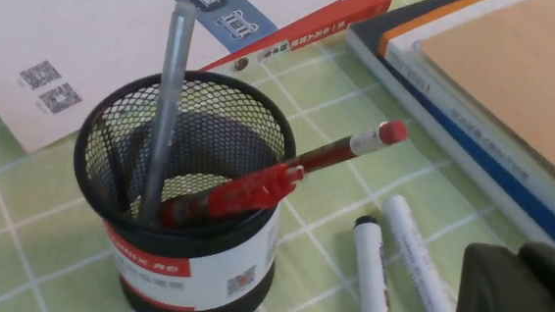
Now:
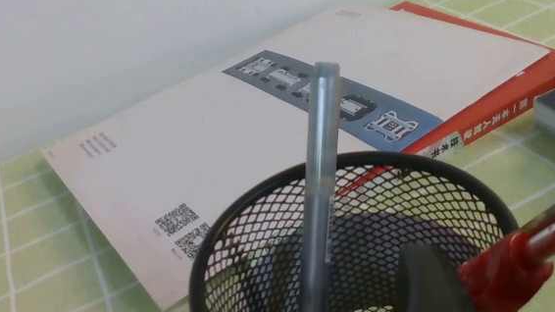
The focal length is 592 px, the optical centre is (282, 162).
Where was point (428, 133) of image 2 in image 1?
[264, 38]
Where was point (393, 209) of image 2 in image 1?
[224, 114]
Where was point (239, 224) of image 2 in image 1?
[111, 112]
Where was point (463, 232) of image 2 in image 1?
[265, 139]
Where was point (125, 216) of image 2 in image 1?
out of view
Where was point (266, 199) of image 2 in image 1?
[132, 95]
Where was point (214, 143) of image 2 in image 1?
[77, 5]
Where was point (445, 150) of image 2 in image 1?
[275, 53]
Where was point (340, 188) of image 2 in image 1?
[188, 94]
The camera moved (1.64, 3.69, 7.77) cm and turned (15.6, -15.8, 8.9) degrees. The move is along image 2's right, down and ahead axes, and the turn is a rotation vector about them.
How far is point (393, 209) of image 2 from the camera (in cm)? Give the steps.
In image 1: (224, 114)
Lens distortion: small
Corrected for the turn = (224, 114) rotated by (-15.6, 15.8, -8.9) degrees = (395, 274)
Shift in y = 274 - 209 = 65 px
Pixels from centre = 274 - 162 = 112 px
Depth = (focal length * move down - pixels from centre * move ahead) / shift = (592 * 3.69 - 112 * 7.77) / 65 = (2184.48 - 870.24) / 65 = 1314.24 / 65 = 20.2 cm
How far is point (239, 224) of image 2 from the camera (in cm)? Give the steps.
In image 1: (111, 112)
Lens distortion: small
Corrected for the turn = (111, 112) rotated by (-15.6, 15.8, -8.9) degrees = (285, 288)
Shift in y = 288 - 224 = 64 px
Pixels from centre = 288 - 162 = 126 px
Depth = (focal length * move down - pixels from centre * move ahead) / shift = (592 * 3.69 - 126 * 7.77) / 64 = (2184.48 - 979.02) / 64 = 1205.46 / 64 = 18.8 cm
